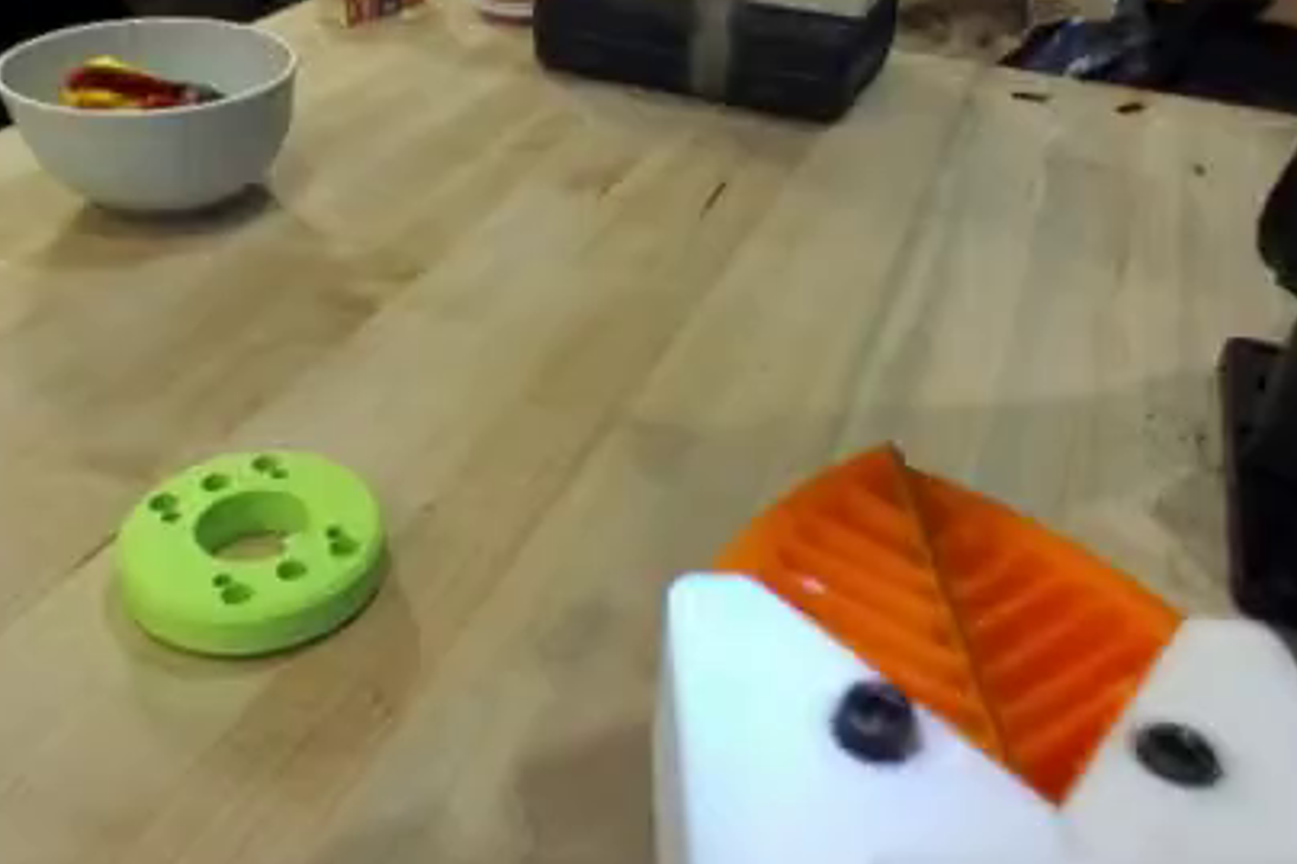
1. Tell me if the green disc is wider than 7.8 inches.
no
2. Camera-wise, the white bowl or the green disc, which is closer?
green disc
